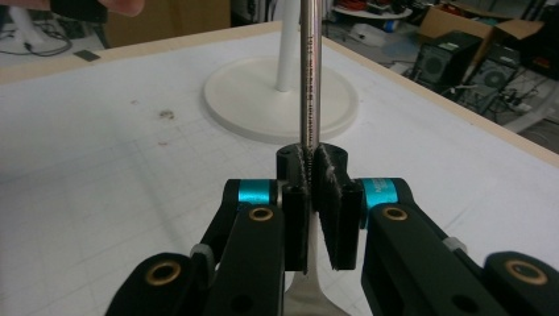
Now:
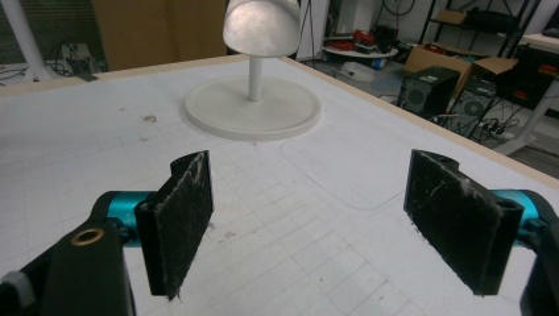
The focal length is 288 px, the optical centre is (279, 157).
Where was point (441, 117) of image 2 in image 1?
[458, 89]
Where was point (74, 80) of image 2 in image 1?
[73, 60]
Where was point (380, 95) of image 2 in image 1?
[392, 61]
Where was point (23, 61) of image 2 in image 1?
[10, 21]
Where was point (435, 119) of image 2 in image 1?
[452, 90]
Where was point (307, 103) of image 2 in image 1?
[343, 93]
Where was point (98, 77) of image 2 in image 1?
[99, 55]
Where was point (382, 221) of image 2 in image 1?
hidden
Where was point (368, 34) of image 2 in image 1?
out of view
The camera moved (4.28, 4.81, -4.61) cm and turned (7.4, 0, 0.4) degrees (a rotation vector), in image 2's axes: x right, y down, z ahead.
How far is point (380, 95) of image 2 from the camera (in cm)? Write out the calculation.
Same point in image 1: (392, 61)
Lens distortion: small
Corrected for the turn = (392, 61) rotated by (-7.4, 0, -0.4) degrees = (388, 100)
Parallax in x = 388 - 380 = 8 px, too small to triangulate
Depth: about 231.6 cm
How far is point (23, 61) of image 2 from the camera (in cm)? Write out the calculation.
Same point in image 1: (10, 21)
Lens distortion: small
Corrected for the turn = (10, 21) rotated by (-7.4, 0, -0.4) degrees = (23, 66)
Parallax in y = 66 - 61 = 5 px, too small to triangulate
Depth: about 218.1 cm
